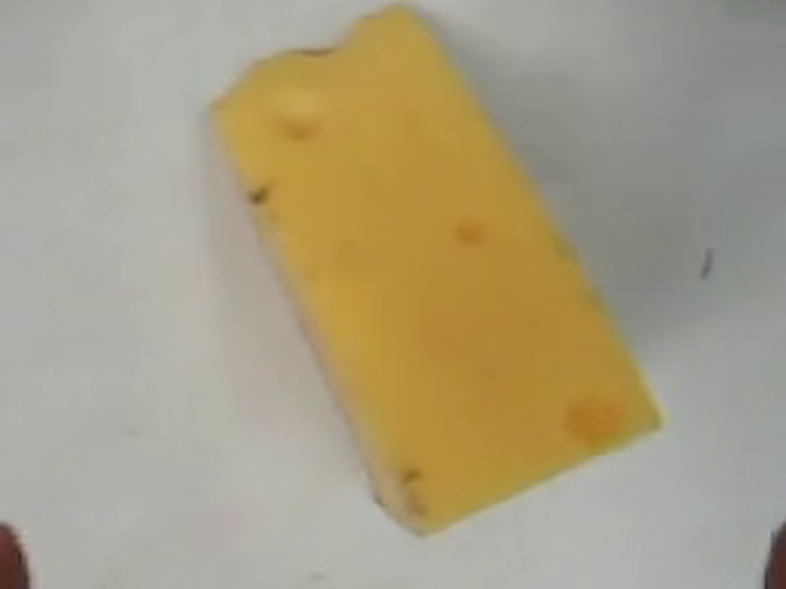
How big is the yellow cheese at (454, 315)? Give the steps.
Actual span ≈ 6.4 cm
Edges: (334, 53), (532, 484)
Span in the image = √((532 − 334)² + (484 − 53)²) = 474 px
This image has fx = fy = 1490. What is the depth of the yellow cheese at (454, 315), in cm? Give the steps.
Depth = focal length × actual span / span in the image = 1490 × 6.4 / 474 = 20.1 cm
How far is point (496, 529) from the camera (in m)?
0.238
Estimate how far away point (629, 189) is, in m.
0.230
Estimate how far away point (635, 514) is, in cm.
24.5
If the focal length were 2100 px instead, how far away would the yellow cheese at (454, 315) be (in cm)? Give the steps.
Depth = focal length × actual span / span in the image = 2100 × 6.4 / 474 = 28.4 cm
